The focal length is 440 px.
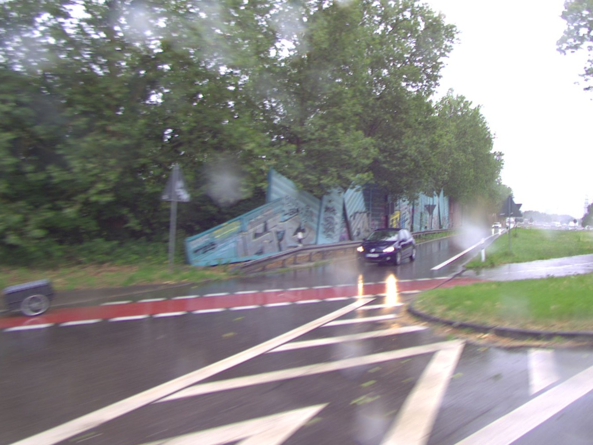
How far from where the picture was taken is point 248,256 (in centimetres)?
1675

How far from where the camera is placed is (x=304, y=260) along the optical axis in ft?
62.3

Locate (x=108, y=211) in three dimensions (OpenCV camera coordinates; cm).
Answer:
(-623, -35, 1536)

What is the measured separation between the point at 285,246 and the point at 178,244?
16.5ft

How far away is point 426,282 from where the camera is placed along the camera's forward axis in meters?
11.8

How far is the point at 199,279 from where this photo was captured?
12426 millimetres

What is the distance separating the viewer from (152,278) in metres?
12.0

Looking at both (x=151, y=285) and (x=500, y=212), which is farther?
(x=500, y=212)

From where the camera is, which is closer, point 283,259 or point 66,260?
point 66,260

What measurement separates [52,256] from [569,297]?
12950 millimetres

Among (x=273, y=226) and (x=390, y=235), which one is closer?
(x=273, y=226)

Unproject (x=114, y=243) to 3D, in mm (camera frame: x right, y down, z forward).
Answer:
(-6133, 672, 15607)

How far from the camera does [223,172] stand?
55.7 feet

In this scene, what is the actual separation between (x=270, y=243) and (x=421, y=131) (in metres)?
16.8

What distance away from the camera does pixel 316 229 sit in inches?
876

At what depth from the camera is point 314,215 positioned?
865 inches

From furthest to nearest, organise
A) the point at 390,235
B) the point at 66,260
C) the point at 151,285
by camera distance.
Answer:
the point at 390,235, the point at 66,260, the point at 151,285

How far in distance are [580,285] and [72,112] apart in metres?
16.0

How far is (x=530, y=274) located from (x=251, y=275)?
882cm

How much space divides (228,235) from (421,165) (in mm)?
17130

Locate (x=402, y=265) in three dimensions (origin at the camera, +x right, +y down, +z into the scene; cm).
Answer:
(417, 162, 1696)

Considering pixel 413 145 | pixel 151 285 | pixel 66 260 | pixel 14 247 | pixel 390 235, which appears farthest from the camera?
pixel 413 145

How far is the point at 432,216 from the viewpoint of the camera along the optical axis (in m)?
47.5
